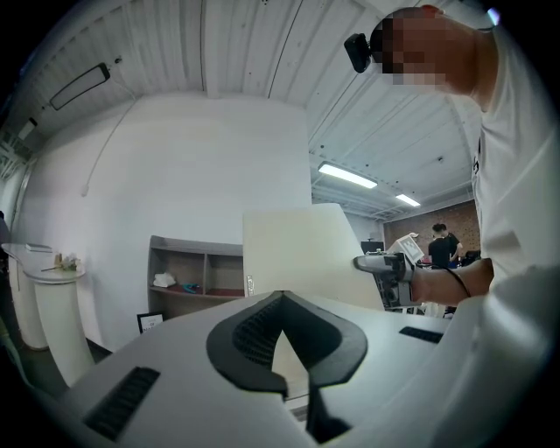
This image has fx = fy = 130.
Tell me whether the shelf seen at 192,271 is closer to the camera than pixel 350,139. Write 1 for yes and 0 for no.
1

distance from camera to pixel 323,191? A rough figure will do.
About 314 cm

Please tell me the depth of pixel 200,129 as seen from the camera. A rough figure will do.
About 86 cm

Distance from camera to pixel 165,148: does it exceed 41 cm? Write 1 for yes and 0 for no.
1

